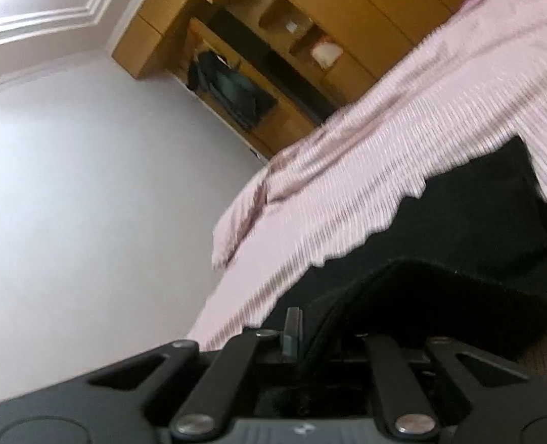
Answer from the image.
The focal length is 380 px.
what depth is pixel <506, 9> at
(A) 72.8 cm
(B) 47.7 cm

A

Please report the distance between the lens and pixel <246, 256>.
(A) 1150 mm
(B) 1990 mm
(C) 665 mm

A

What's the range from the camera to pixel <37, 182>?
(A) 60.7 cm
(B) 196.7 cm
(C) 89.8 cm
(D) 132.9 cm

B

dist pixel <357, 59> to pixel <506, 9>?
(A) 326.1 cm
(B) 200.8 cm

B

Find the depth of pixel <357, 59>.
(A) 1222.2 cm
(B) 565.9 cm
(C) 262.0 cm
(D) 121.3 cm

C

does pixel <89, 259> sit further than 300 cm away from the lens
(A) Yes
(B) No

B

